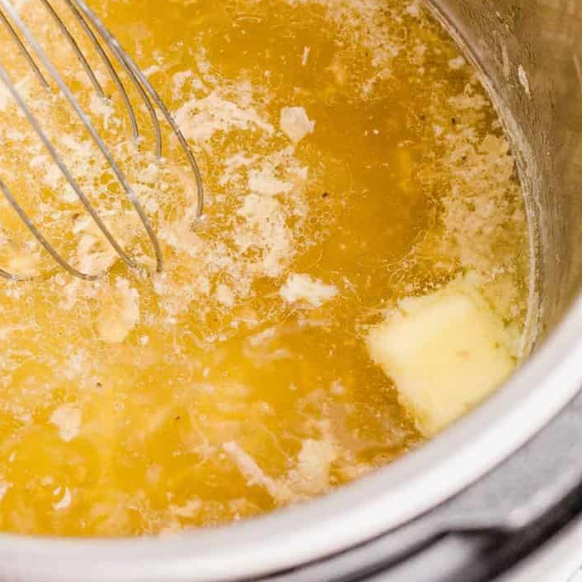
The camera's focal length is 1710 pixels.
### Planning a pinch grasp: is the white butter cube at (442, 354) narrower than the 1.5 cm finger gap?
Nope

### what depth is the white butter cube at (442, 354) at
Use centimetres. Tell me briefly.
The distance between the lens and the white butter cube at (442, 354) is 40.1 cm.

